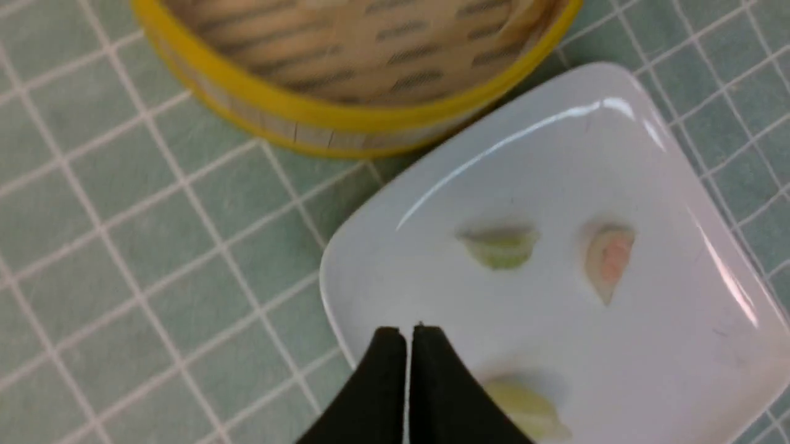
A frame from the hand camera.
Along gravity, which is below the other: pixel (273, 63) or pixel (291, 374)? pixel (291, 374)
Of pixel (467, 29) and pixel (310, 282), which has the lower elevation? pixel (310, 282)
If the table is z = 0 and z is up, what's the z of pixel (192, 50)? approx. 7 centimetres
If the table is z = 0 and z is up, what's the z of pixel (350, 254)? approx. 2 centimetres
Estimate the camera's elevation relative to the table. approx. 31 centimetres
